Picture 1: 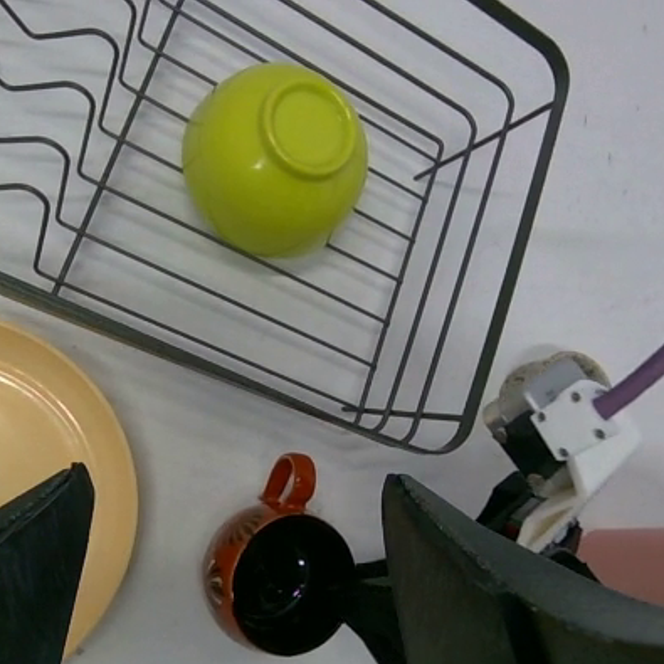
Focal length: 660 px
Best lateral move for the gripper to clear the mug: left.
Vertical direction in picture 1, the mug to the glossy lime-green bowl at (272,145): up.
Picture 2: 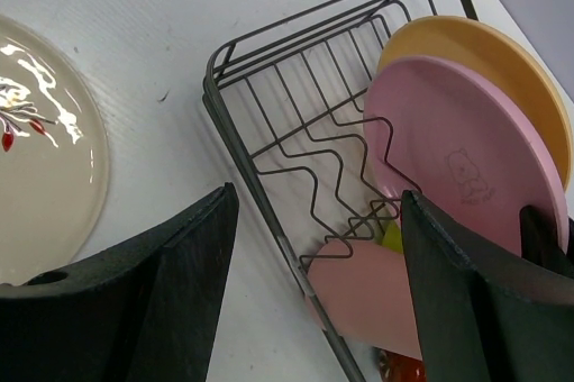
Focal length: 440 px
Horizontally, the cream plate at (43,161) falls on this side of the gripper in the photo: left
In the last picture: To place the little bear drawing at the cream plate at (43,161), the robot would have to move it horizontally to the left in the image.
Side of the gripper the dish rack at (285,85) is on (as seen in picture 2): left
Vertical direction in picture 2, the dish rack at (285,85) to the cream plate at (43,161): down.
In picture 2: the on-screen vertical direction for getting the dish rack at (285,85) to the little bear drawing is down
